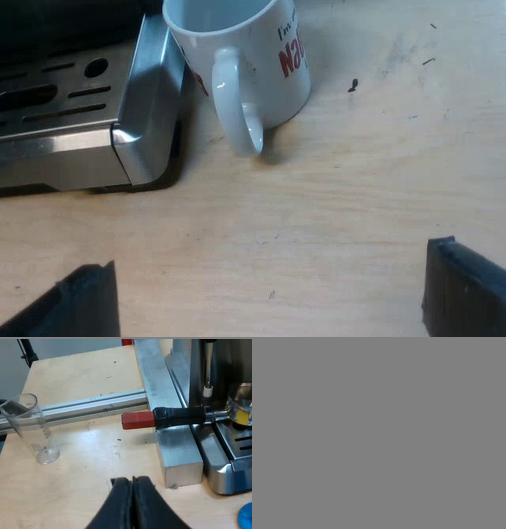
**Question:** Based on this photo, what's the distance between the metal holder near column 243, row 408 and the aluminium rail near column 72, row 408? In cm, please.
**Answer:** 30.0 cm

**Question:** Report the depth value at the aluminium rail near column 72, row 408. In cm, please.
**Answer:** 49.2 cm

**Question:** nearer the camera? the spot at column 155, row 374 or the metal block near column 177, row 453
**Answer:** the metal block near column 177, row 453

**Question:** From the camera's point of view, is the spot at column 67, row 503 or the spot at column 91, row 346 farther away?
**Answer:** the spot at column 91, row 346

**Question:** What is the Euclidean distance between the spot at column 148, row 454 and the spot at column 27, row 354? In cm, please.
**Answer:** 66.1 cm

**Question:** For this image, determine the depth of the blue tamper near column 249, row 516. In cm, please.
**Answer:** 30.3 cm

